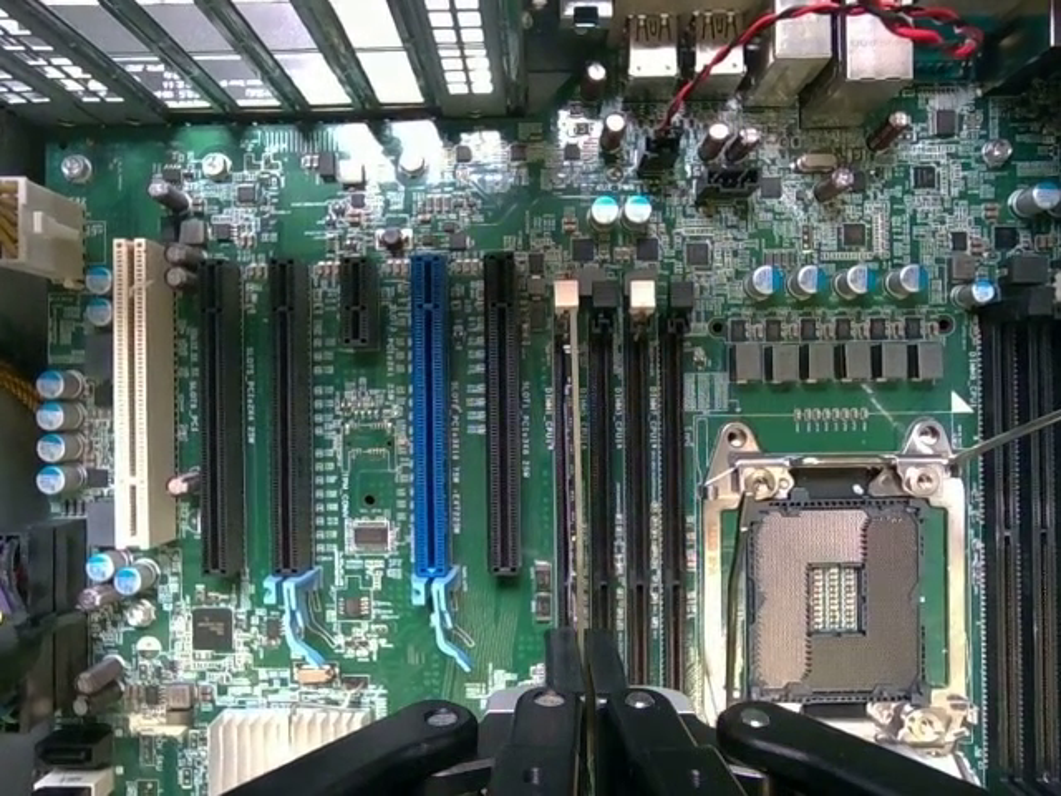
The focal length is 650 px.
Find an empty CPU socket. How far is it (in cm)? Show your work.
Location: (829, 597)
Edges: (833, 501), (835, 700)
Apparent size = √((835 - 833)² + (700 - 501)²) = 199 px
True size ≈ 5.8 cm
Depth = focal length · true size / apparent size = 650 · 5.8 / 199 = 18.9 cm
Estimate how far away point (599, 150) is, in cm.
19.2
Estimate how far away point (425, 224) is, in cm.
19.2
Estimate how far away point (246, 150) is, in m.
0.193
